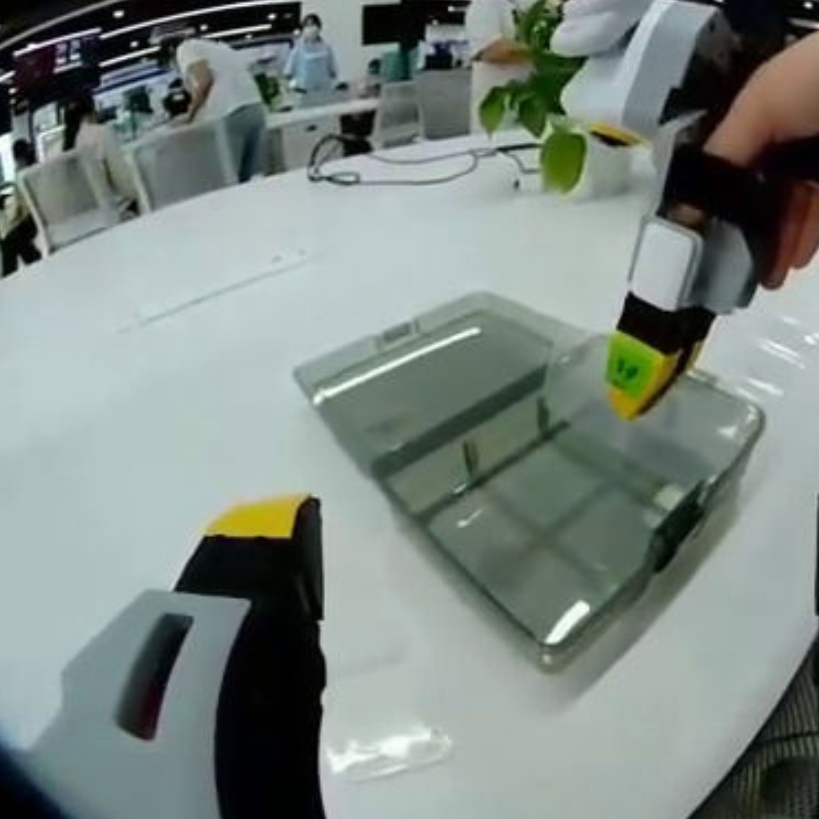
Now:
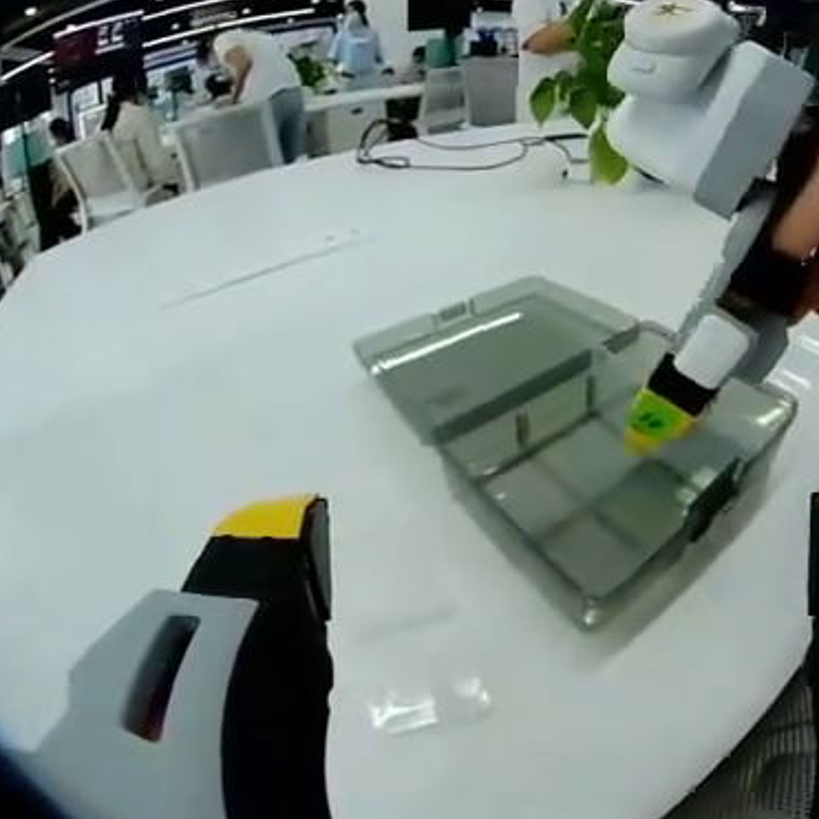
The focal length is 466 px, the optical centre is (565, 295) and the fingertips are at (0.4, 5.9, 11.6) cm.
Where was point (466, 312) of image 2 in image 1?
[412, 332]
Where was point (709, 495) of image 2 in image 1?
[674, 520]
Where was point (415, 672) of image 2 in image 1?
[372, 718]
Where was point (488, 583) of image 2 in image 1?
[439, 624]
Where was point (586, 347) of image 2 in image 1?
[538, 364]
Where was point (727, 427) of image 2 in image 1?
[692, 438]
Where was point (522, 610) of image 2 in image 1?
[475, 651]
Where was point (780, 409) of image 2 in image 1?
[747, 419]
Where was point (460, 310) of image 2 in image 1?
[404, 330]
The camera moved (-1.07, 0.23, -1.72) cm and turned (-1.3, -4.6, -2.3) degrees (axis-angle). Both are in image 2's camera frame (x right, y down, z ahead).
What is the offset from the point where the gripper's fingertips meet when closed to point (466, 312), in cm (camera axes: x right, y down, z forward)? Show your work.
Match in image 1: (412, 332)
Lens distortion: too large to triangulate
Depth by eye ~ 33.7 cm
Right of the camera = (x - centre x) * depth / focal length = (466 - 565) * 33.7 / 466 = -7.2 cm
Down from the camera = (y - centre y) * depth / focal length = (312 - 295) * 33.7 / 466 = 1.2 cm
Offset = (right, down, depth) - fingertips = (-7.2, 1.2, 33.7) - (0.4, 5.9, 11.6) = (-7.6, -4.7, 22.1) cm
Would closing now pinch that exact spot? no
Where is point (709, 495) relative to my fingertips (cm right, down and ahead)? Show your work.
Match in image 1: (674, 520)
Lens distortion: too large to triangulate
Depth by eye ~ 17.9 cm
Right of the camera ~ 6.1 cm
Down from the camera ~ 8.5 cm
Offset = (right, down, depth) - fingertips = (6.1, 8.5, 17.9) - (0.4, 5.9, 11.6) = (5.7, 2.6, 6.3) cm
Would closing now pinch that exact spot? no
